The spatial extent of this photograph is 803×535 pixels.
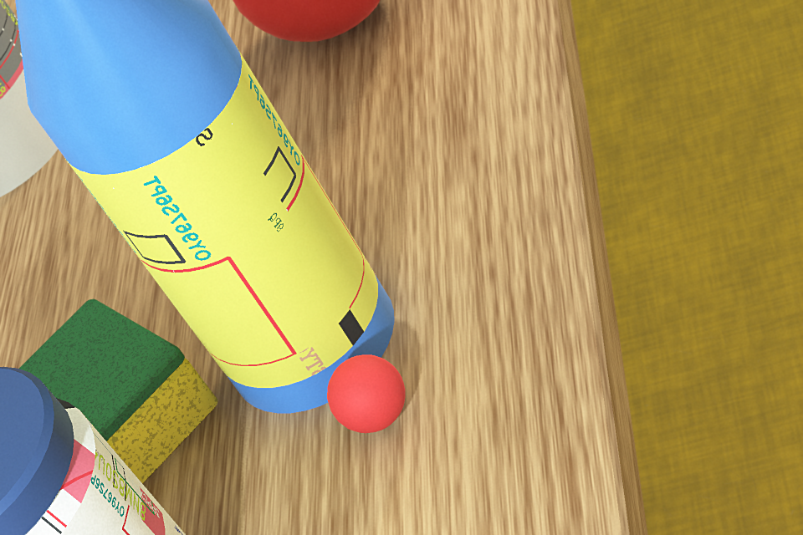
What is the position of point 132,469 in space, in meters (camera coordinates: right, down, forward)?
(-0.096, 0.072, 0.601)

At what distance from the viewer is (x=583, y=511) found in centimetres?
52.2

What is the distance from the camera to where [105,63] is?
0.501 metres

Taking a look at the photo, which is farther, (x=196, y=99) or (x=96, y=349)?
(x=96, y=349)

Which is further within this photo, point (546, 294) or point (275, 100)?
point (275, 100)

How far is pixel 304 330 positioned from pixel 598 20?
56.14 inches

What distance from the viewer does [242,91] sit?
532 mm

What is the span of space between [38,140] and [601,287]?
30.2 centimetres

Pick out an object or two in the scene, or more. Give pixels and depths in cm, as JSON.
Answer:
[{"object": "ball", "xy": [365, 394], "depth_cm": 56.2}]

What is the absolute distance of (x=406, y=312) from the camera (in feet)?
2.015

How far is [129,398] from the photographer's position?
0.592 metres

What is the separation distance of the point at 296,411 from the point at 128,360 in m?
0.063

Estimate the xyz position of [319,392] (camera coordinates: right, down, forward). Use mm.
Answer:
(-29, 44, 595)

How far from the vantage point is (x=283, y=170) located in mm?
551

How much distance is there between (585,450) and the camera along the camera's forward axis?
0.538 meters

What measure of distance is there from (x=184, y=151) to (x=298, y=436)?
0.124 m

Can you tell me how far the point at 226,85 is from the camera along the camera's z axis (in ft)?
1.719

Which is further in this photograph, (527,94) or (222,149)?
(527,94)
